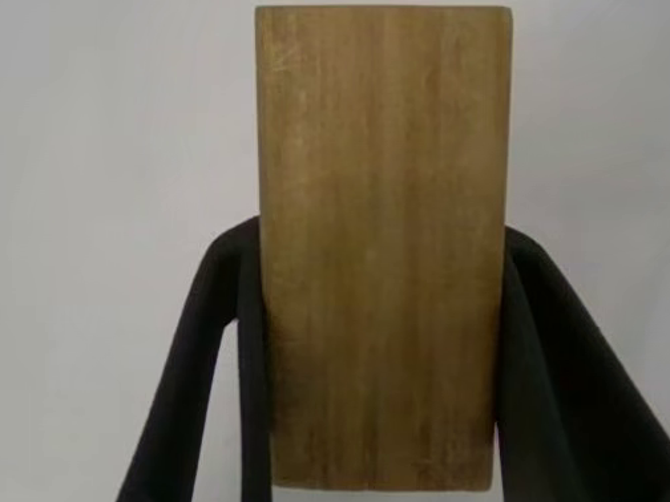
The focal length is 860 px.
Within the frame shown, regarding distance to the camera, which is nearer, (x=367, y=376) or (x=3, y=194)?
(x=367, y=376)

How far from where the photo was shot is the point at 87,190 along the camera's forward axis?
0.671ft

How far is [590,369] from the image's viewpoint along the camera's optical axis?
9.6cm

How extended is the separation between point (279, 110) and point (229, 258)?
0.91 inches

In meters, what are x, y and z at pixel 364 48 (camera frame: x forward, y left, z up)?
(0.099, -0.003, 0.023)

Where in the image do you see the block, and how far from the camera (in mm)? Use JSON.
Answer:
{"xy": [382, 126], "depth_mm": 101}

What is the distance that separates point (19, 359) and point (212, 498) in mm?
59

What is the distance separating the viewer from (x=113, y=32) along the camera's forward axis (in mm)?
201

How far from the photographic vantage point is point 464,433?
0.109 meters

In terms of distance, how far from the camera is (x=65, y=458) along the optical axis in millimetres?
211

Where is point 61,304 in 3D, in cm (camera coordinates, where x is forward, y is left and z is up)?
(20.8, 6.7, -1.3)

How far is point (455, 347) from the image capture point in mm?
107

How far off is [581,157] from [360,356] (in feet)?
0.354

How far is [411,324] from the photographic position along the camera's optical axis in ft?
0.349

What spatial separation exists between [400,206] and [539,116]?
0.103 m

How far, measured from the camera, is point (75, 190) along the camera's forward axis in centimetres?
20.5

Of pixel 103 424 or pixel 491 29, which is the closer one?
pixel 491 29
